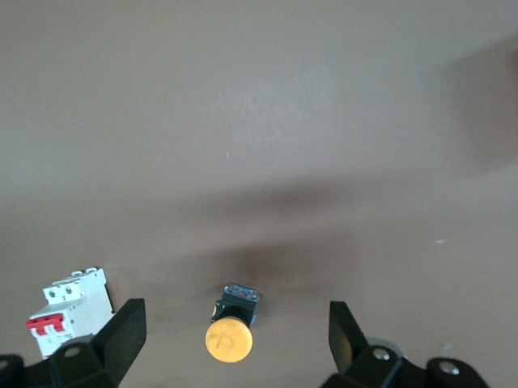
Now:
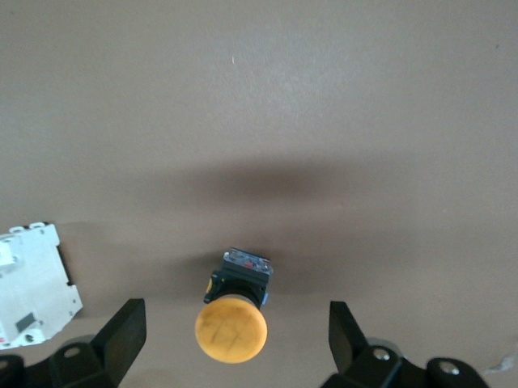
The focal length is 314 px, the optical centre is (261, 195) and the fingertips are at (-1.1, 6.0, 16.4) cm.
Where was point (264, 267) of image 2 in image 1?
[253, 296]
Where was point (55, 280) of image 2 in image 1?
[104, 309]
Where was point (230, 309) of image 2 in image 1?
[228, 325]
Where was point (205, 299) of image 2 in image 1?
[212, 320]
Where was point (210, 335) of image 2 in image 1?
[215, 343]
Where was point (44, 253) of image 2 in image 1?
[97, 290]
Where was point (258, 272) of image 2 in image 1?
[248, 300]
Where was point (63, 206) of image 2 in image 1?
[107, 254]
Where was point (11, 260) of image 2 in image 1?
[79, 296]
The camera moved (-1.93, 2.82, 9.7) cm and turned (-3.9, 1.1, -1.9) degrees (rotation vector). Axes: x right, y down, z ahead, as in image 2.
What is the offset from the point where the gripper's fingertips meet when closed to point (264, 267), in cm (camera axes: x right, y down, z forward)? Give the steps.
Match in image 1: (253, 296)
Lens distortion: small
With the camera's turn undone = (253, 296) rotated by (3.9, -1.1, 1.9) degrees = (244, 273)
Shift in x = 244 - 264 = -20 px
Pixels from centre = 244 - 261 = -17 px
Depth = (focal length * move right - pixels from centre * move ahead) / shift = (314 * (-1.93) - (-17) * 9.7) / (-20) = (-606.02 - (-164.9)) / (-20) = -441.12 / (-20) = 22.1 cm
Right of the camera = (x - centre x) * depth / focal length = (264 - 261) * 22.1 / 314 = 0.2 cm
Down from the camera = (y - centre y) * depth / focal length = (267 - 195) * 22.1 / 314 = 5.1 cm
Offset = (right, down, depth) - fingertips = (0.2, 5.1, 22.1) - (-1.1, 6.0, 16.4) = (1.3, -0.9, 5.7) cm
Is that point where the fingertips would close? no
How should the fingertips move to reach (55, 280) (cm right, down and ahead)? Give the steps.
Match in image 1: (104, 309)
Lens distortion: small
With the camera's turn undone = (104, 309) rotated by (3.9, -1.1, 1.9) degrees = (97, 281)
Shift in x = 97 - 55 = 42 px
Pixels from centre = 97 - 261 = -164 px
Depth = (focal length * move right - pixels from centre * move ahead) / shift = (314 * (-1.93) - (-164) * 9.7) / 42 = (-606.02 - (-1590.8)) / 42 = 984.78 / 42 = 23.4 cm
Right of the camera ~ -15.5 cm
Down from the camera ~ 6.4 cm
Offset = (right, down, depth) - fingertips = (-15.5, 6.4, 23.4) - (-1.1, 6.0, 16.4) = (-14.4, 0.4, 7.0) cm
Is that point where the fingertips would close? no
